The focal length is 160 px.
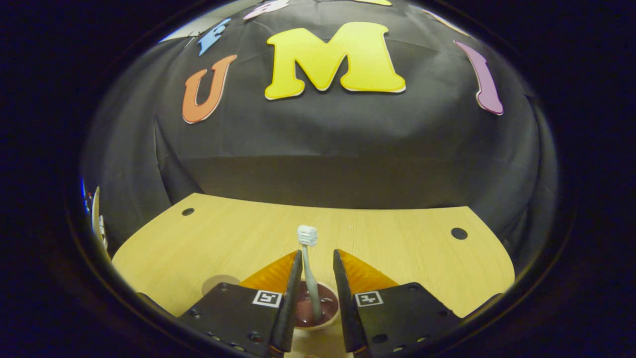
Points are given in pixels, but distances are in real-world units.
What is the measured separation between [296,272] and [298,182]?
0.337 meters

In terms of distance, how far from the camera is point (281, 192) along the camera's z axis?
1.483 ft

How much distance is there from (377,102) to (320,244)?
37.3 cm

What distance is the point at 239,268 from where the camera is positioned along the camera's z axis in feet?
0.738

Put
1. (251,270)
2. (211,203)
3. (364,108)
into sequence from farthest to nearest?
(211,203) → (364,108) → (251,270)

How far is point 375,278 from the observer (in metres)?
0.082

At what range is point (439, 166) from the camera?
1.050 feet

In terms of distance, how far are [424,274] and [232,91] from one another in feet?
2.305

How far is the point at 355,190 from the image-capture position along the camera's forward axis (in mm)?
406

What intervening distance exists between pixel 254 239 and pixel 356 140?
33.9 centimetres

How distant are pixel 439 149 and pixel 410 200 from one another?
0.175 m

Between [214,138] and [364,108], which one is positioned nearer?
[364,108]

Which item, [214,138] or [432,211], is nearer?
[432,211]

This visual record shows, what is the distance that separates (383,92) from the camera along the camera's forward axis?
11.28 inches

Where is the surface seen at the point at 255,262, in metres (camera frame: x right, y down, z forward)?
(-0.119, 0.167, 0.244)

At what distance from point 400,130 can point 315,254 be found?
34.8 centimetres

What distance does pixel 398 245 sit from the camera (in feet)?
0.898

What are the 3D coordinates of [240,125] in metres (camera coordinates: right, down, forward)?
(-0.227, -0.191, 0.393)

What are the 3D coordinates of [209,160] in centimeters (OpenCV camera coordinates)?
(-37.5, -9.0, 44.8)

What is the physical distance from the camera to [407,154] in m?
0.329

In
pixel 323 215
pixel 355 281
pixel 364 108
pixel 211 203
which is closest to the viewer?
pixel 355 281

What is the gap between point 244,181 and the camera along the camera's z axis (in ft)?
1.500
